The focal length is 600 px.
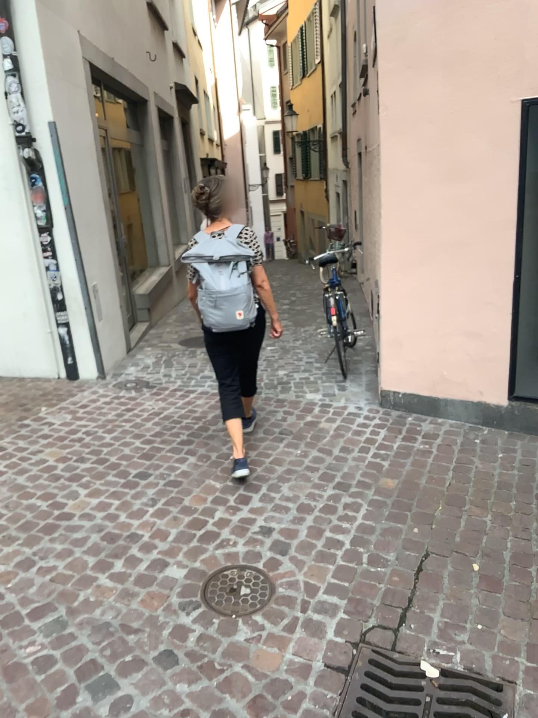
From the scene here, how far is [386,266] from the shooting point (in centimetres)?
380

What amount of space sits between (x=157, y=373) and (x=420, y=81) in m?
2.87

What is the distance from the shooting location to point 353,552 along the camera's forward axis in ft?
8.58

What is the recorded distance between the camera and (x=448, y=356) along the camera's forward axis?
3742 millimetres

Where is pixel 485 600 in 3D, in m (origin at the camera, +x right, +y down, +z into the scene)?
(0.84, 0.96, 2.32)

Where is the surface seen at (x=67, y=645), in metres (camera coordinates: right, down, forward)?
(-0.71, 1.04, 2.13)

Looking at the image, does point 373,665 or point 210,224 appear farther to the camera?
point 210,224

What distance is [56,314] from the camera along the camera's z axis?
481 centimetres

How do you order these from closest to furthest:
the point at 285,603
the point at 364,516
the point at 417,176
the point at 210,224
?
the point at 285,603
the point at 364,516
the point at 210,224
the point at 417,176

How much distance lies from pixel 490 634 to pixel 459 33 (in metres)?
2.91

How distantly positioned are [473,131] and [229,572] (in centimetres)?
259

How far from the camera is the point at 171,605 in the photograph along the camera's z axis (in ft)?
7.62

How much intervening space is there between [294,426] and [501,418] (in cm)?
126

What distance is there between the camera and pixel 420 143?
3.47 m

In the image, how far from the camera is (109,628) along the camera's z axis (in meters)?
2.21

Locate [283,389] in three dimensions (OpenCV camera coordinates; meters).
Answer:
(0.11, 0.29, 4.44)

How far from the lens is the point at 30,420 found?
4.01 metres

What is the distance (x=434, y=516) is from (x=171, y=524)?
4.08ft

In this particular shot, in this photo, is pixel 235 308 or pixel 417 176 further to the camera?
pixel 417 176

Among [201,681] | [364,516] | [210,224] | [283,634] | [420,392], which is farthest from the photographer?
[420,392]

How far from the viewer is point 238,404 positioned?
10.7ft

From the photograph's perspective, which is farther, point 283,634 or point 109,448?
point 109,448

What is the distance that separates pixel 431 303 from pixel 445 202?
607 millimetres
